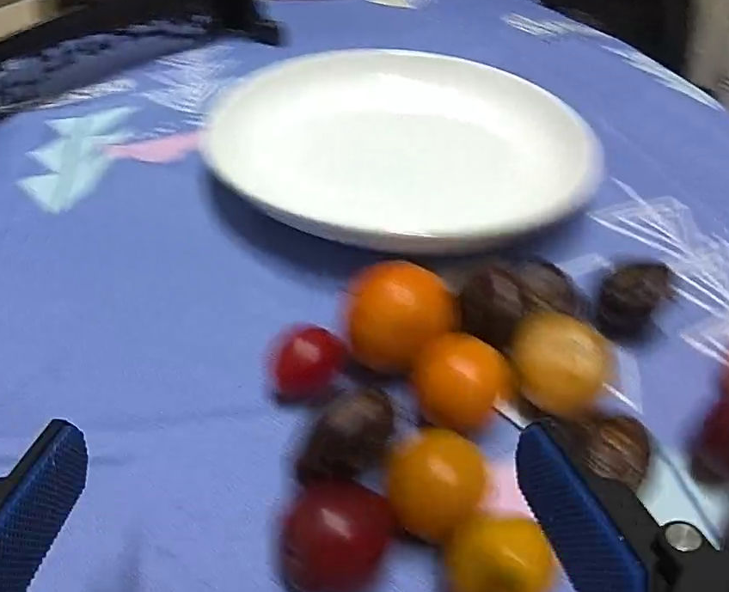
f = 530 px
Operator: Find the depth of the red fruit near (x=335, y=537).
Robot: 142 millimetres or so.
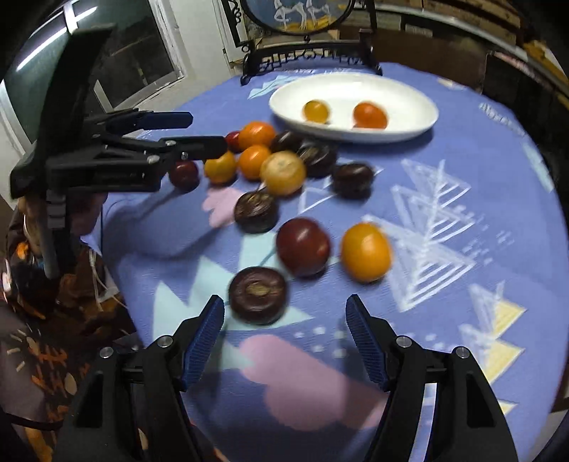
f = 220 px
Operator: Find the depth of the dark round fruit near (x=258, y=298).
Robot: 132 millimetres or so.
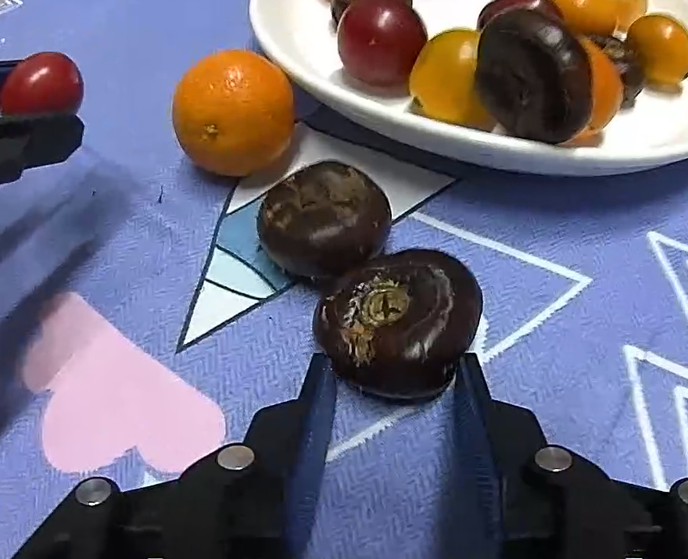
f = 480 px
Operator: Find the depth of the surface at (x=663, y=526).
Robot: 61 millimetres or so.
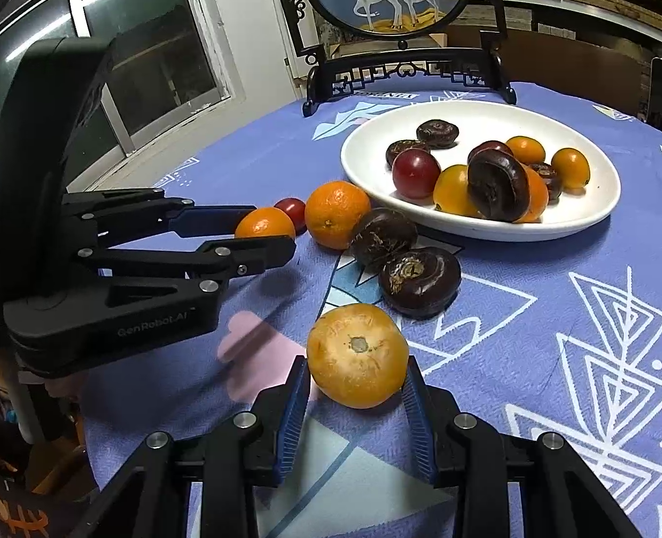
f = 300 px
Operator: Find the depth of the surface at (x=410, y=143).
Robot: 245 millimetres or so.
